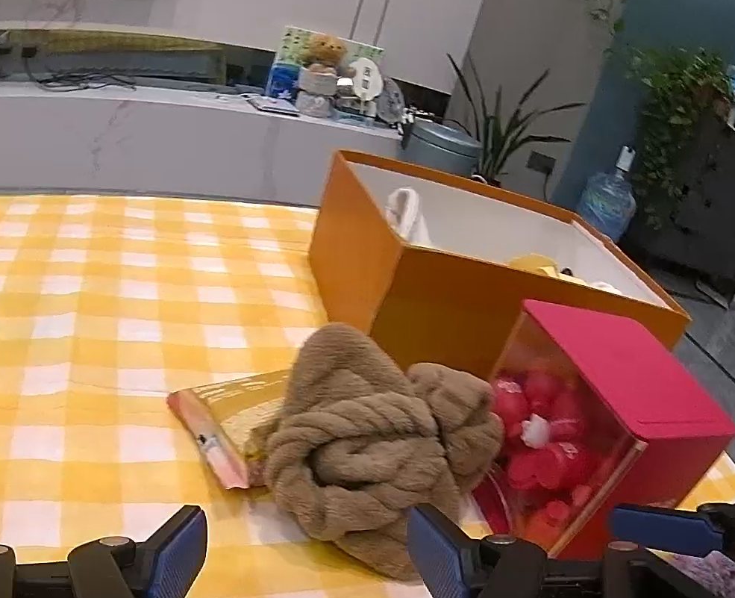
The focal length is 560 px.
So how far away from us is the spot at pixel (x=92, y=176) in this picture? Answer: Around 1571 millimetres
Tell me how far into the scene the spot at pixel (x=479, y=207) sits, measured from the camera. Answer: Around 568 millimetres
Could you estimate how far the spot at pixel (x=269, y=434) is from the camera? Answer: Around 274 millimetres
Is the spot at pixel (x=75, y=303) farther from the camera than the spot at pixel (x=465, y=129)? Write 1 for yes and 0 for no. Answer: 0
depth from camera for the spot at pixel (x=669, y=254) Answer: Around 2703 millimetres
